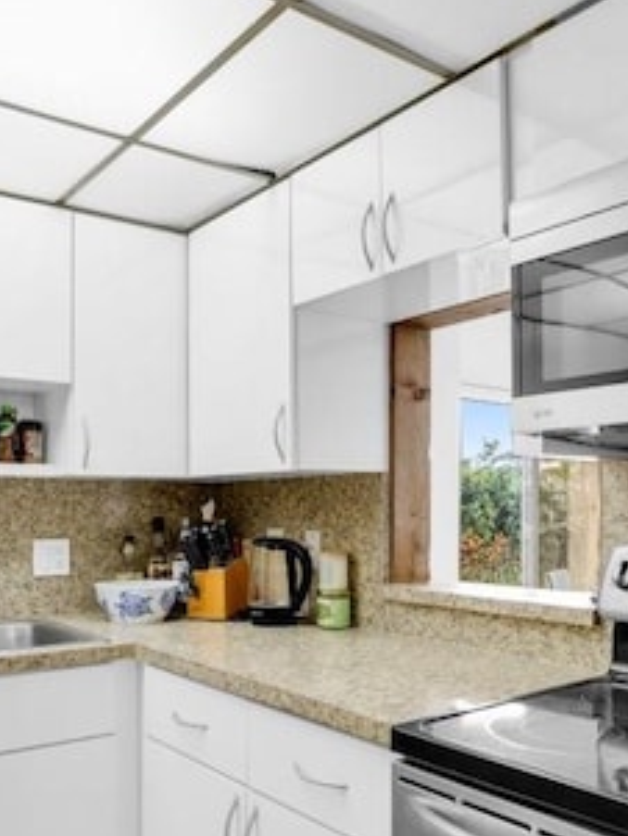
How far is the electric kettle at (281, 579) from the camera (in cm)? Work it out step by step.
Edges: (281, 534), (281, 625)
Physical span ≈ 26.4 cm
Span in pixels = 625 − 534 = 91 px
Focal length ≈ 830 px
Depth = focal length × physical span ÷ span in pixels = 830 × 26.4 ÷ 91 = 240.8 cm
